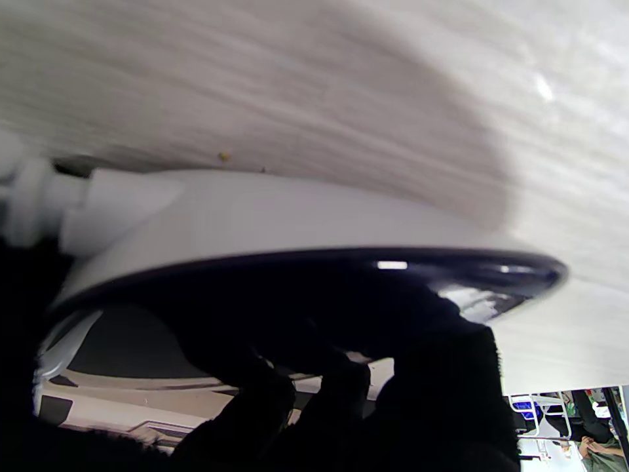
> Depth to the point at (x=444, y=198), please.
roughly 3.6 inches
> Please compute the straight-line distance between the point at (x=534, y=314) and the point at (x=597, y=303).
roughly 0.9 inches
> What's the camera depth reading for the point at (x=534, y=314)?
roughly 6.6 inches
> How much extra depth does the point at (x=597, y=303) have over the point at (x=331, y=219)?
roughly 3.4 inches
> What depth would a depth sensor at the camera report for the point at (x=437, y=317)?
roughly 3.6 inches
